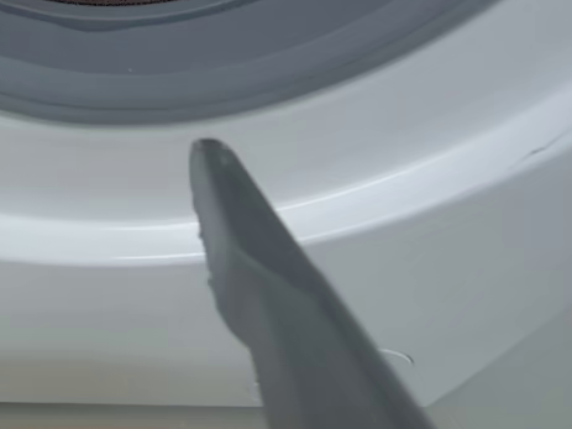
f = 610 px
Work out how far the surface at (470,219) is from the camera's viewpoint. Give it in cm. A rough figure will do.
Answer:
The depth is 34 centimeters.
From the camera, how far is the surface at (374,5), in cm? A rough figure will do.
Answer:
The camera is 25 centimeters from the surface at (374,5).
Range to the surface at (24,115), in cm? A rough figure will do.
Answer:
It's 25 centimeters away.
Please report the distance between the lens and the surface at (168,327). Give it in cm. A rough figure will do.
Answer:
Depth: 38 centimeters.
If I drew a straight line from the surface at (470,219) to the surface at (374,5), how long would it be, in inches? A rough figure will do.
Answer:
Close to 5 inches.
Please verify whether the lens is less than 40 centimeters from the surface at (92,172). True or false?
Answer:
True
